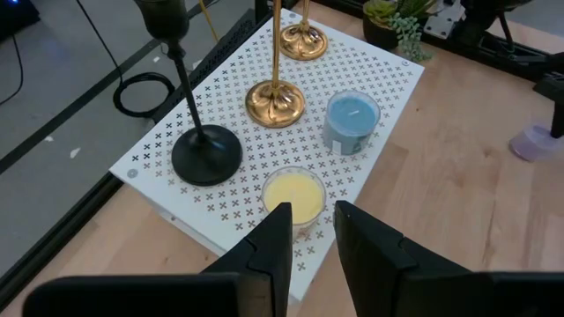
Report the 3D vector pointing from the gripper's fingertips to the yellow candle. Axes: x forward, y left, z up. Units: meters.
(0.121, 0.003, -0.003)
Give me the position of the brass candlestick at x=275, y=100, taking the gripper's closed fingertip point as the reference, in meters along the camera axes (x forward, y left, z up).
(0.198, 0.020, 0.084)
